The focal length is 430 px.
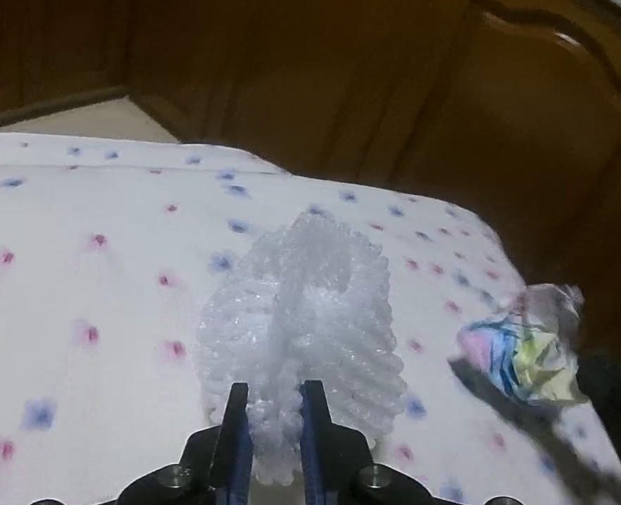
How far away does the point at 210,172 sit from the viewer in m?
0.283

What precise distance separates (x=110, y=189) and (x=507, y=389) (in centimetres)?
24.8

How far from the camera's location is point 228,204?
0.260m

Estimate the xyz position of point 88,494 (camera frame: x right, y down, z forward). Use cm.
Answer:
(-7.8, 8.5, 12.3)

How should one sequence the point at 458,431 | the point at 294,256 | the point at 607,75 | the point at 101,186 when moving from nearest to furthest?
the point at 294,256 → the point at 458,431 → the point at 101,186 → the point at 607,75

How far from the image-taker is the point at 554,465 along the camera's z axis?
18.9cm

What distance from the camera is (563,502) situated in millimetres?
172

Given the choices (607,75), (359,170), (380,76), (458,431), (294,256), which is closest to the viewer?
(294,256)

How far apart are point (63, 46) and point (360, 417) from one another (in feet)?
4.350

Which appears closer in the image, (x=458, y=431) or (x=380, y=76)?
(x=458, y=431)

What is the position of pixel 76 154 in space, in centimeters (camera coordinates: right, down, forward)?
(-21.3, -9.4, 35.3)

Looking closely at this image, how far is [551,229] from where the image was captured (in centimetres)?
60.9

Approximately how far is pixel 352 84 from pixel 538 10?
0.371m

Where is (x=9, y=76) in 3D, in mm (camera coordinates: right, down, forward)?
(-831, -522, 941)

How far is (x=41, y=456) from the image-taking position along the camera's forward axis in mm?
125

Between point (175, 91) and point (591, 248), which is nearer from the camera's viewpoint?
point (591, 248)

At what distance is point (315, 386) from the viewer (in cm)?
11.2

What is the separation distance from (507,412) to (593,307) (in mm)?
520

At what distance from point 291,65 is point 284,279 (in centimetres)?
81.7

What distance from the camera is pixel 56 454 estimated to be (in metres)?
0.128

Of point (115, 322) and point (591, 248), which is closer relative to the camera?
point (115, 322)

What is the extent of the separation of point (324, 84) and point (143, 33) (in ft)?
2.286

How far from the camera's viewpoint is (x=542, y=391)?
17.9 centimetres
